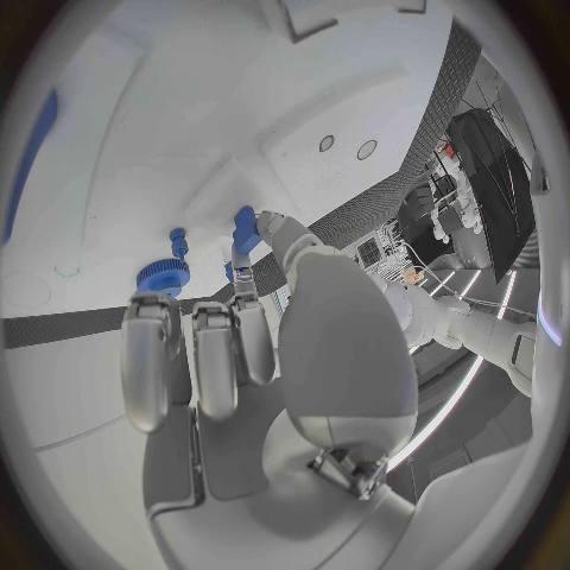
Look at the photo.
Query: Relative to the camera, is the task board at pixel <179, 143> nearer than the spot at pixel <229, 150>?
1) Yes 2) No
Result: 1)
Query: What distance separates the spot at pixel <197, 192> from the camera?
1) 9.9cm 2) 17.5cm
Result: 1)
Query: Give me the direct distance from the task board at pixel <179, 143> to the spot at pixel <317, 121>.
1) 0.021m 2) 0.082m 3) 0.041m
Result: 2)
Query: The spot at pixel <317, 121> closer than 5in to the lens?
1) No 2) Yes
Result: 2)
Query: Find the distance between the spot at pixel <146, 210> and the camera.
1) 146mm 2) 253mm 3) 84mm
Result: 3)
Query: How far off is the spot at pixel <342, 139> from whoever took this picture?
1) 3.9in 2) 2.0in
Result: 1)
